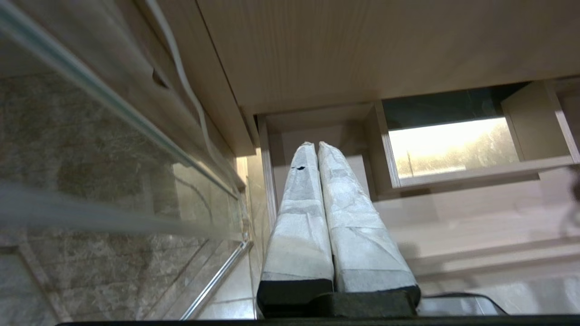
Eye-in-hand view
the spot at <452, 160> camera distance:
0.755 m.
